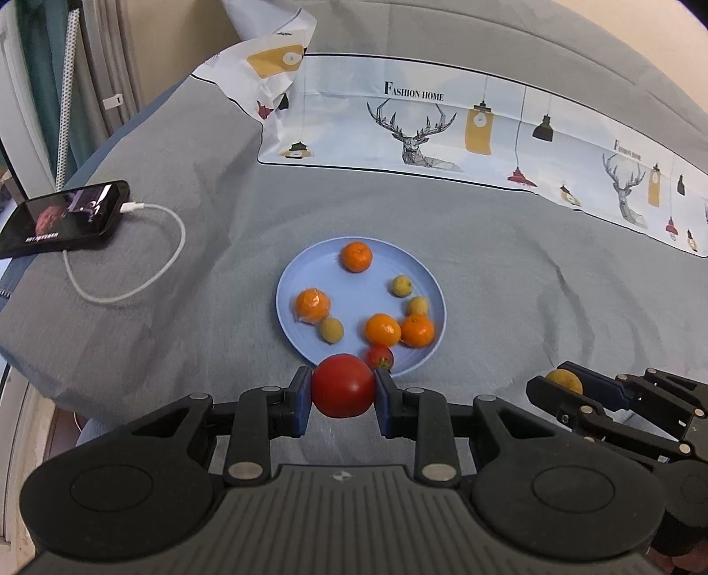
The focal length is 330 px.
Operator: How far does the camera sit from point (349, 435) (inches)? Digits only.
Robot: 12.0
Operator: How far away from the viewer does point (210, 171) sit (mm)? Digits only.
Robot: 355
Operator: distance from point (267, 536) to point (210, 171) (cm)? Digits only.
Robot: 39.5
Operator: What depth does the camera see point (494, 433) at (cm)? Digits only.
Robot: 7.3
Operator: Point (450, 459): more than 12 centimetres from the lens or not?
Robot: no
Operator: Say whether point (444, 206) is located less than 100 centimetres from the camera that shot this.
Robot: yes
